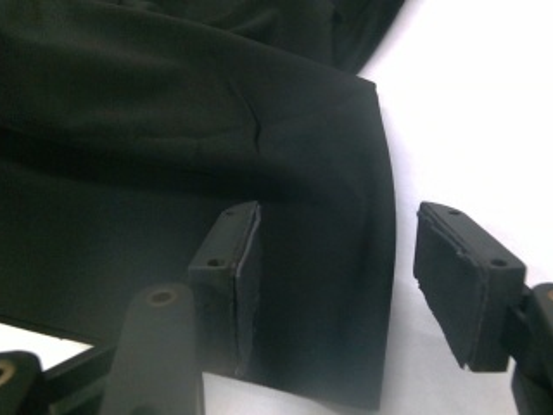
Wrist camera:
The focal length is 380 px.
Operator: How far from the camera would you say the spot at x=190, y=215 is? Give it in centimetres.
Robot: Looks like 14.6 cm.
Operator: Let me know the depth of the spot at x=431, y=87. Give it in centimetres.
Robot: I'd estimate 17.9 cm.
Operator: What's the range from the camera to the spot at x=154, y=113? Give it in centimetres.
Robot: Depth: 16.8 cm.
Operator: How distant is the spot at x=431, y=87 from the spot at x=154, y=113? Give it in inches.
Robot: Straight line: 5.1 in.
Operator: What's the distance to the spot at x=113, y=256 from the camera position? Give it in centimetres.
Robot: Maybe 13.7 cm.
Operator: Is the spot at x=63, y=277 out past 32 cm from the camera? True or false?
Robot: false
